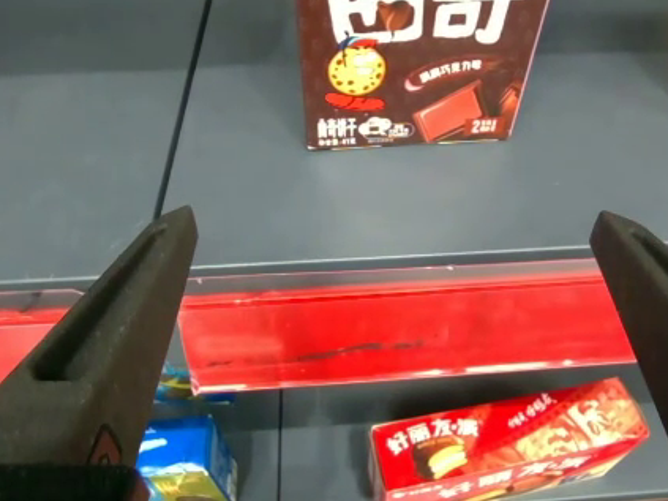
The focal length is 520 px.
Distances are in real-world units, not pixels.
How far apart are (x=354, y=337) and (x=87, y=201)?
118 millimetres

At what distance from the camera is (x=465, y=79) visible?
196 mm

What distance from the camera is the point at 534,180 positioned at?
0.205 meters

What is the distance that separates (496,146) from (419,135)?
35 millimetres

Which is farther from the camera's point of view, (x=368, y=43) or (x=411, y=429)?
(x=411, y=429)

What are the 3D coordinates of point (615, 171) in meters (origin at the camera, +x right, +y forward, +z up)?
(0.116, 0.206, 0.033)

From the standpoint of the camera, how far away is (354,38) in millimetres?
182

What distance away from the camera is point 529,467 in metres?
0.439

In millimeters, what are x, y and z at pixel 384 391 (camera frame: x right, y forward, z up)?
(58, 587, -160)

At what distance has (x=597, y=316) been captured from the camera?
0.189 meters

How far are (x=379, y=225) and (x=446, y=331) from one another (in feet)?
0.153

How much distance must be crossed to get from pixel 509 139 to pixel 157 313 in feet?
0.569

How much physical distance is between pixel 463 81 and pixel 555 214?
0.062 metres

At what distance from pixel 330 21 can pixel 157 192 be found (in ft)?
0.311

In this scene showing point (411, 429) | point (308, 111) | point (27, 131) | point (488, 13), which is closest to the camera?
point (488, 13)

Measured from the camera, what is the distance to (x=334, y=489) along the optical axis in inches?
21.18

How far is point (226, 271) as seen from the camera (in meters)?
0.183

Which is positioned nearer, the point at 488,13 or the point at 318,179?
the point at 488,13

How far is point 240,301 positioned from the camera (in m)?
0.182

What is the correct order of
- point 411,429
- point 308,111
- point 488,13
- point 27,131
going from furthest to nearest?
point 411,429
point 27,131
point 308,111
point 488,13

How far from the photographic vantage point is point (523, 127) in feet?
0.738

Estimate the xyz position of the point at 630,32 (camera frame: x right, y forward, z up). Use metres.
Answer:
(0.163, 0.270, 0.120)
